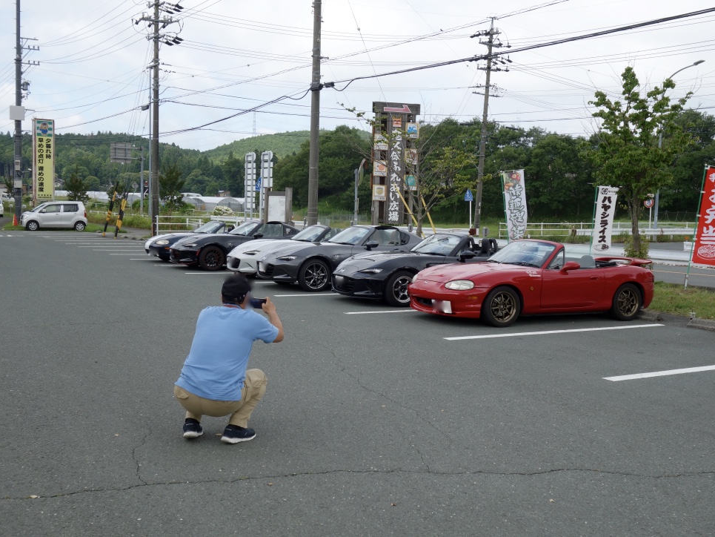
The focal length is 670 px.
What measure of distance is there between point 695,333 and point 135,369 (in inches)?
309

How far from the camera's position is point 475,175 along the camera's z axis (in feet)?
235

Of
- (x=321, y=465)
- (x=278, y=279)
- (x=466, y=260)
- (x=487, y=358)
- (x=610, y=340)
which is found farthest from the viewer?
(x=278, y=279)

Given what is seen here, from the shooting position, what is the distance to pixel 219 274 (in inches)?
635

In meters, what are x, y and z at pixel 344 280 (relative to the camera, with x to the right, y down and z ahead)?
(-0.23, 0.21, 11.62)

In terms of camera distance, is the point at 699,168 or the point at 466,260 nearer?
the point at 466,260

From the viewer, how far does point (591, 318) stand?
10.9 m

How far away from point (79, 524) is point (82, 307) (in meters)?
7.50

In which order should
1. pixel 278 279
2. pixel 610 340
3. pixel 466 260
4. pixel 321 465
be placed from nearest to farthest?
pixel 321 465
pixel 610 340
pixel 466 260
pixel 278 279

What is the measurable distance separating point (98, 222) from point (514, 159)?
48182 mm

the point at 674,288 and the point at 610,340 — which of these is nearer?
the point at 610,340

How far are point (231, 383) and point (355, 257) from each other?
791 cm

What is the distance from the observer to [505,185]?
20110 millimetres

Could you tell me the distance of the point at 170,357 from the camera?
7.18m

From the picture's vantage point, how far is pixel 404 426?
201 inches

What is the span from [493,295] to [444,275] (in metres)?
0.82

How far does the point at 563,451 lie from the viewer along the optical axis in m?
4.65

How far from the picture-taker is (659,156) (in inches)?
567

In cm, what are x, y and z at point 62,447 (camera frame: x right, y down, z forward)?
(-195, 118, 447)

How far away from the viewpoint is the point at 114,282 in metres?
13.6

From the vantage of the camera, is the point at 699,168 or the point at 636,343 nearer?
the point at 636,343

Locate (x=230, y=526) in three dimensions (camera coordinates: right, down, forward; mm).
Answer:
(-646, 1309, 3404)

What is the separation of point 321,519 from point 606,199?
14.0 metres
